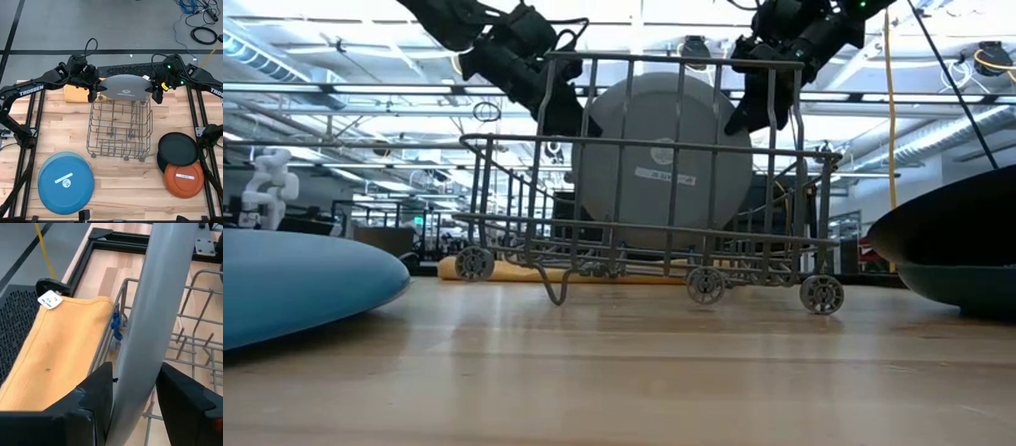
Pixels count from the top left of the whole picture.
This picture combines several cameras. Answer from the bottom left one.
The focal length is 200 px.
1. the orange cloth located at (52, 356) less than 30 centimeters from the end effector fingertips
yes
